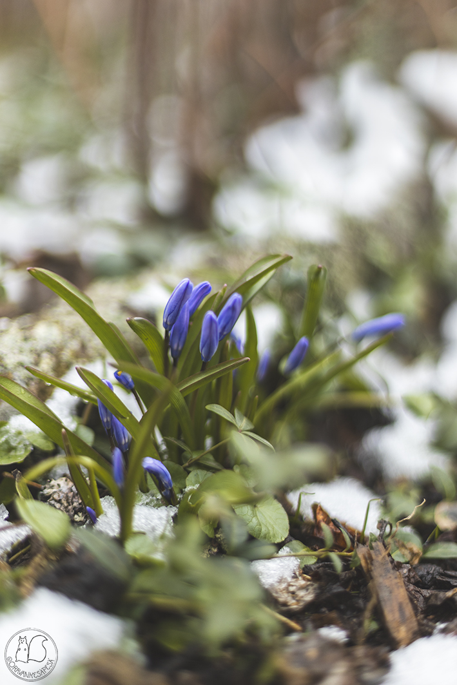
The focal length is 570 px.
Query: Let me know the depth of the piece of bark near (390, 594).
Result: 23.6 cm
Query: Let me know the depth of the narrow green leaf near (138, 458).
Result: 20.5 cm
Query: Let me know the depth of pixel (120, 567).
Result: 20.6 cm
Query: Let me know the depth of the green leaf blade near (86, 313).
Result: 25.3 cm
